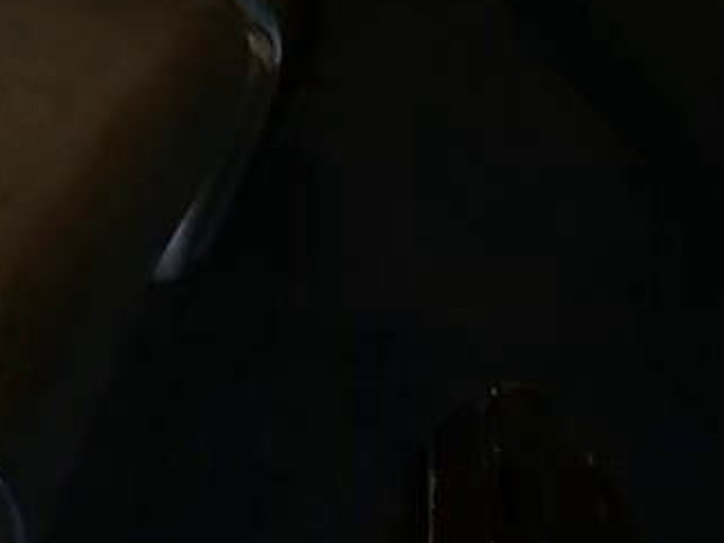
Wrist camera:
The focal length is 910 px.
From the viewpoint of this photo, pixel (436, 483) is 3.2 inches away.
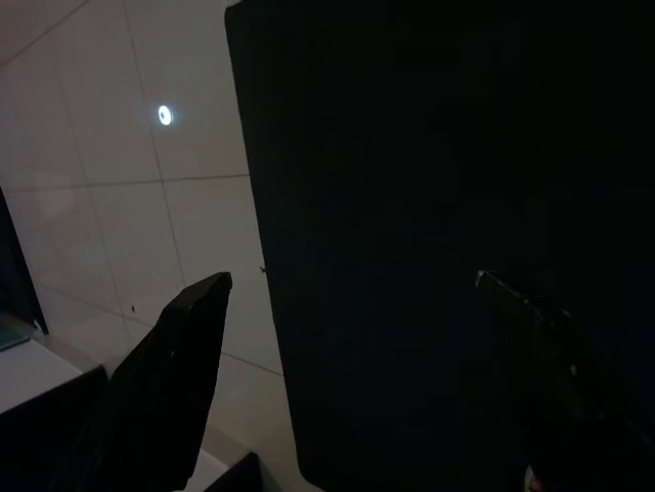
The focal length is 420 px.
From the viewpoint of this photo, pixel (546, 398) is 2.9 inches away.
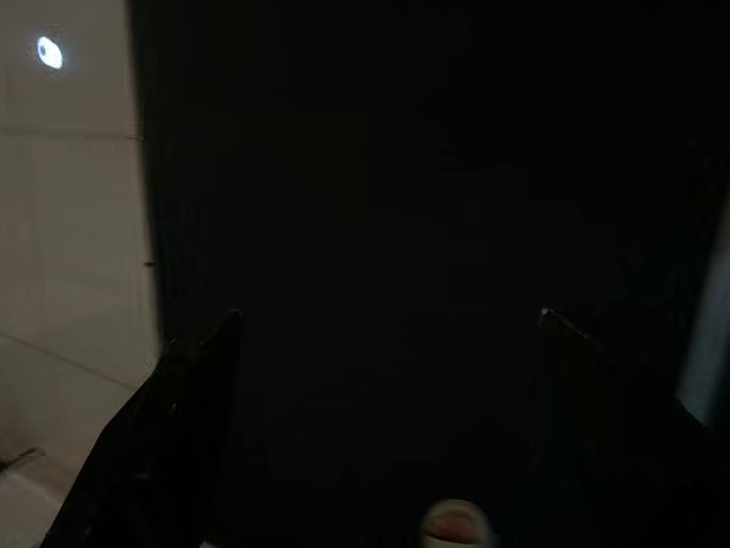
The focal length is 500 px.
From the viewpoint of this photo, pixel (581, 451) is 3.5 inches away.
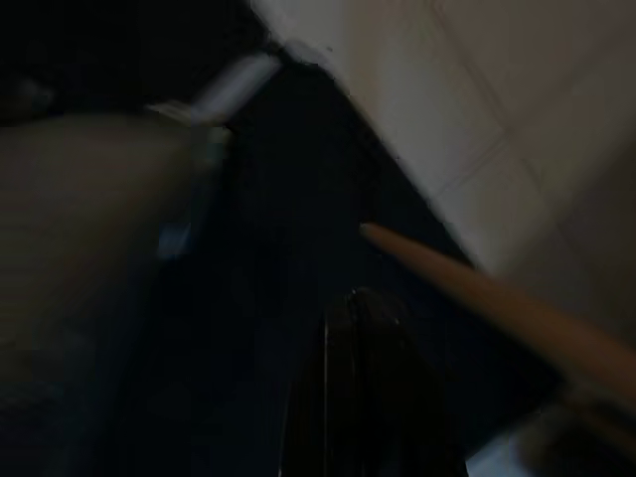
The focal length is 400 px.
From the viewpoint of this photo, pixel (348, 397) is 2.7 inches away.
